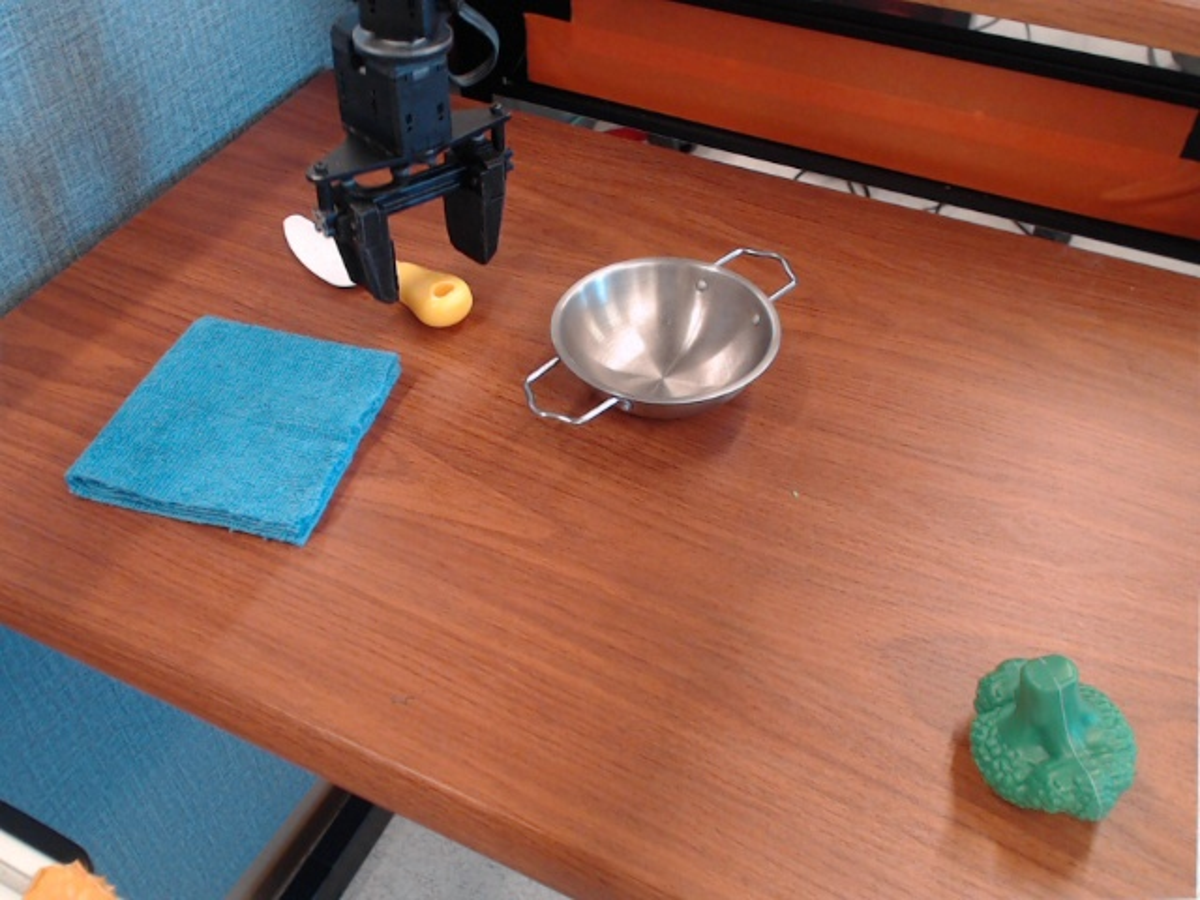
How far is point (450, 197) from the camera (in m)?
0.53
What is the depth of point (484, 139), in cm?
51.3
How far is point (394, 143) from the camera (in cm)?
47.1
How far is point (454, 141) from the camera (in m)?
0.49
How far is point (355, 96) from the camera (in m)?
0.48
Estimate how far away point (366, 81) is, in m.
0.47
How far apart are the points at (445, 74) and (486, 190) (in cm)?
5.9
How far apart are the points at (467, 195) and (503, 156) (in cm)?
2.6
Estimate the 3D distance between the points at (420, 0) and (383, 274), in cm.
11.5
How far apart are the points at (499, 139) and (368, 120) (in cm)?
6.4
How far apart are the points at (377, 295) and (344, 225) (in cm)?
3.5
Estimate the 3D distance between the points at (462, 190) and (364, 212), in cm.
6.6
